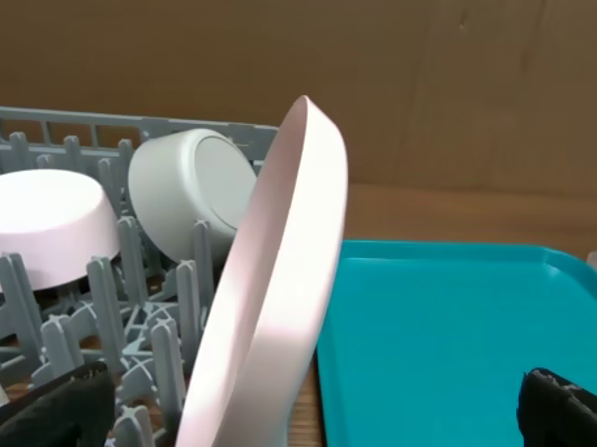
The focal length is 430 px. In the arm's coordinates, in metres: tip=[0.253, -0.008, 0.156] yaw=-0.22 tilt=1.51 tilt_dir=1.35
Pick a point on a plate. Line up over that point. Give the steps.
Plate: pixel (273, 287)
Spot straight below the gripper: below the image
Offset right in the image ≈ -0.013 m
Offset up in the image ≈ 0.029 m
Image right, in the arm's axes = (cos(yaw), sin(yaw)) = (cos(-0.22), sin(-0.22)) = (0.976, -0.218)
Image up, in the arm's axes = (-sin(yaw), cos(yaw)) = (0.218, 0.976)
Move = offset right * image right + offset up * image up = -0.013 * (0.976, -0.218) + 0.029 * (0.218, 0.976) = (-0.006, 0.031) m
Target = tip + move = (0.253, -0.008) + (-0.006, 0.031) = (0.247, 0.023) m
Length of the move = sqrt((-0.006)^2 + 0.031^2) = 0.032 m
Lined up already (within 0.02 m)? 0.032 >= 0.02, so no
